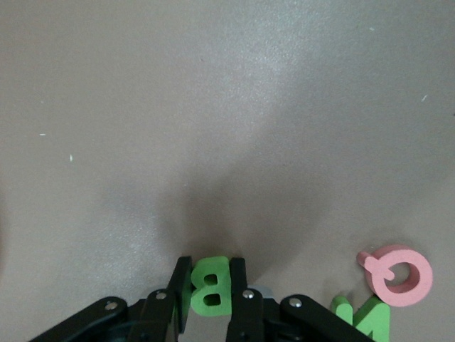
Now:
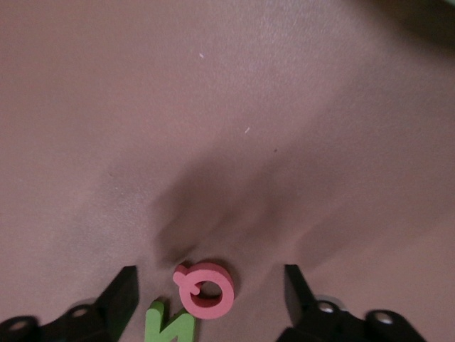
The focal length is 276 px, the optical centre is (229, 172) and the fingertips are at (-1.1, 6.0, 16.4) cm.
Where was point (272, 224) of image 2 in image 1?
out of view
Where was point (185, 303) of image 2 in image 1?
[380, 291]
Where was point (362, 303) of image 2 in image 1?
out of view
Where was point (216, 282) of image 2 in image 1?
[413, 263]
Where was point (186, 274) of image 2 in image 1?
[379, 258]
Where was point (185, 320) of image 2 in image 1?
[380, 312]
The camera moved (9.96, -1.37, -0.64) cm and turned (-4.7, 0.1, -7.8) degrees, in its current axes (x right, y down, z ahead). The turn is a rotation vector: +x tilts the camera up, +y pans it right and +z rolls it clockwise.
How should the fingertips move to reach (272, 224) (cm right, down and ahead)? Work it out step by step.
Same point in image 1: out of view, so can't triangulate
Depth ~ 15.7 cm
Right of the camera = (x - centre x) * depth / focal length = (272 - 229) * 15.7 / 276 = 2.4 cm
Down from the camera = (y - centre y) * depth / focal length = (224 - 172) * 15.7 / 276 = 3.0 cm
From the fingertips = (right, down, depth) - fingertips = (2.4, 3.0, 15.7) - (-1.1, 6.0, 16.4) = (3.5, -3.0, -0.7) cm
Between the fingers? no
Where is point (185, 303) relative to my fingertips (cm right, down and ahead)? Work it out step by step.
Same point in image 1: (380, 291)
Lens distortion: small
Without the rotation = (380, 291) rotated by (4.7, -0.1, 7.8) degrees = (359, 283)
Shift in x = 359 - 185 = 174 px
Pixels from centre = 359 - 229 = 130 px
Depth = (focal length * move right - pixels from centre * move ahead) / shift = (276 * 9.96 - 130 * (-0.64)) / 174 = (2748.96 - (-83.2)) / 174 = 2832.16 / 174 = 16.3 cm
Right of the camera = (x - centre x) * depth / focal length = (185 - 229) * 16.3 / 276 = -2.6 cm
Down from the camera = (y - centre y) * depth / focal length = (303 - 172) * 16.3 / 276 = 7.7 cm
From the fingertips = (right, down, depth) - fingertips = (-2.6, 7.7, 16.3) - (-1.1, 6.0, 16.4) = (-1.5, 1.7, -0.1) cm
Between the fingers? maybe
